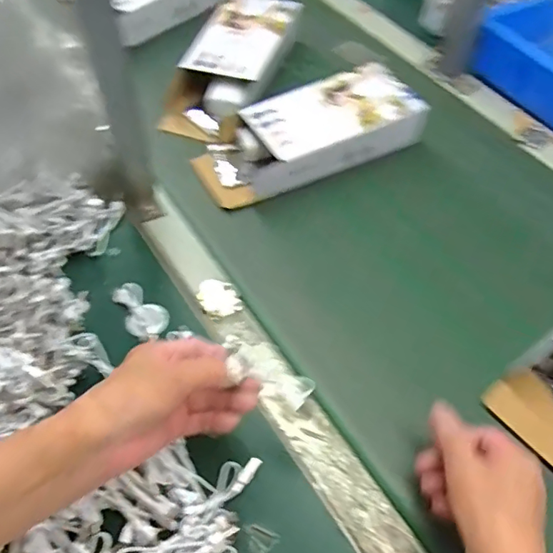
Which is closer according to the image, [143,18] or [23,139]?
[23,139]

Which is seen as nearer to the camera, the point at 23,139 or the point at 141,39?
the point at 23,139

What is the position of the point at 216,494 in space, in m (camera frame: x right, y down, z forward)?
(-0.045, 0.161, 0.384)

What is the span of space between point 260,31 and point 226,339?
441mm

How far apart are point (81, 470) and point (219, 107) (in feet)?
1.55

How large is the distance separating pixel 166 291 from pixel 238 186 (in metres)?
0.15

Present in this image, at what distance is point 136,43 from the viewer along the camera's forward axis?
745mm

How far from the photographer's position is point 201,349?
0.38m

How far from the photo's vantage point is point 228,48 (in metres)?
0.68

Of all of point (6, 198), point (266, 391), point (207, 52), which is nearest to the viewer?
point (266, 391)

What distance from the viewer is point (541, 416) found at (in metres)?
0.44

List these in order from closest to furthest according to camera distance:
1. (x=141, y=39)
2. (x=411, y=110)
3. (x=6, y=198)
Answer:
(x=6, y=198)
(x=411, y=110)
(x=141, y=39)

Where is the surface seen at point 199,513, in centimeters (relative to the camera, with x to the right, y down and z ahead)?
(-5.5, 16.9, 37.1)

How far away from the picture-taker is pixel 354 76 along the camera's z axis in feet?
2.05

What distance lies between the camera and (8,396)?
37.0cm

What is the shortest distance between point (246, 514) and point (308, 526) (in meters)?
0.05

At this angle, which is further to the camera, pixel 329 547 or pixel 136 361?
pixel 329 547

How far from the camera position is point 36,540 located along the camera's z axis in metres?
0.35

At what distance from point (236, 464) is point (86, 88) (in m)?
0.38

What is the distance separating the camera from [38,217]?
51.1 cm

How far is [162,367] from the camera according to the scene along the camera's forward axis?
0.34 metres

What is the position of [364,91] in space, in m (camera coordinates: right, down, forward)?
(0.101, -0.213, 0.608)
